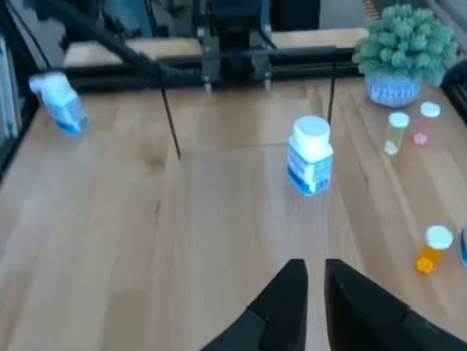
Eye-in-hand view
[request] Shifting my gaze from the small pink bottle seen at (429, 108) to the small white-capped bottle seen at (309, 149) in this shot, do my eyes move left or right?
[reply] Left
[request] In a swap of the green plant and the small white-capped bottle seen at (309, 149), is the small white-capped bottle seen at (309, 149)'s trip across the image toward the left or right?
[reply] Right
